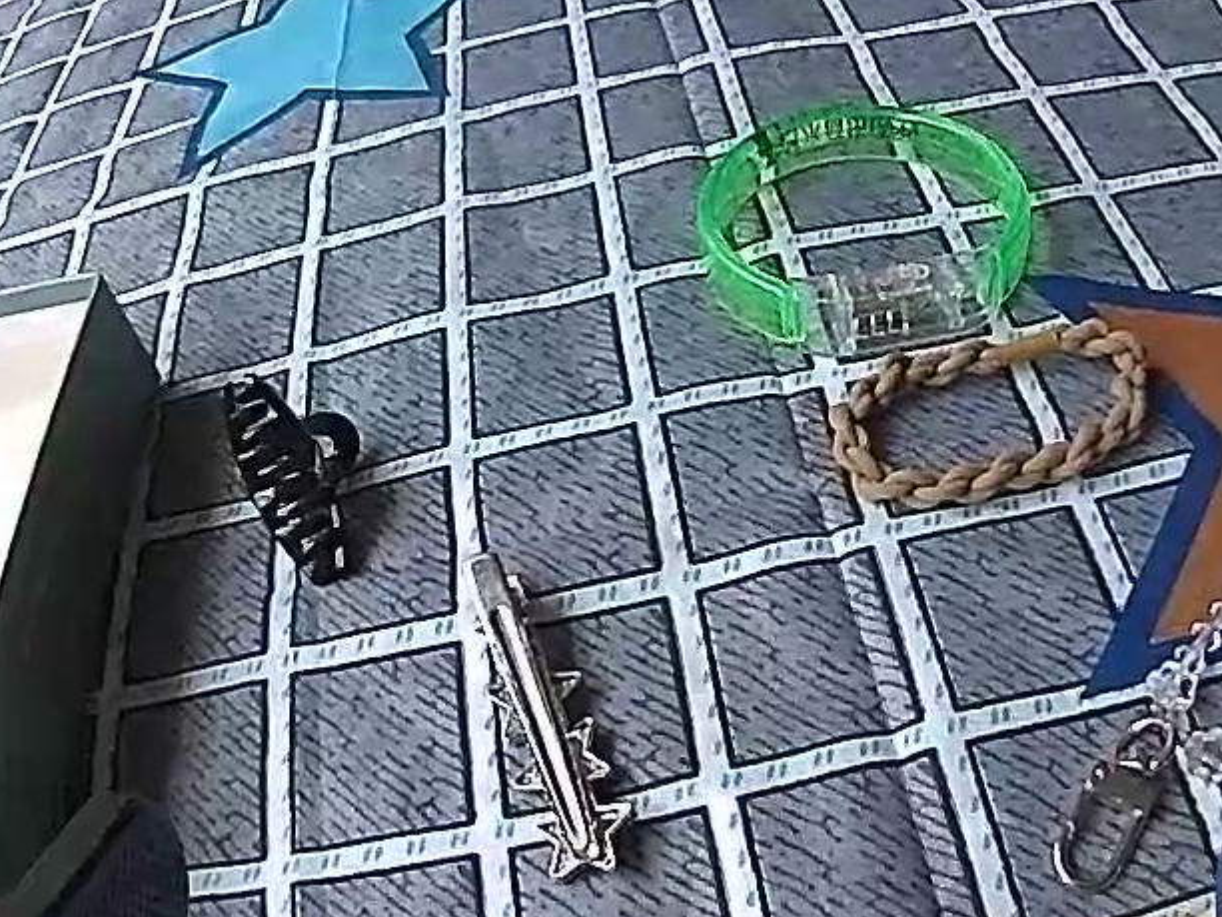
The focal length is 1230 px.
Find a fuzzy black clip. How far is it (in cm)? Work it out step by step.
Location: (286, 450)
Edge pixels: (274, 388), (338, 578)
Size in the image = √((338 - 274)² + (578 - 388)²) = 200 px
Actual size ≈ 4.0 cm
Depth = focal length · actual size / size in the image = 1230 · 4.0 / 200 = 24.6 cm
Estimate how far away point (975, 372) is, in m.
0.250
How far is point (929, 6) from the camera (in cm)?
35.2
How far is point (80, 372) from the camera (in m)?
0.243
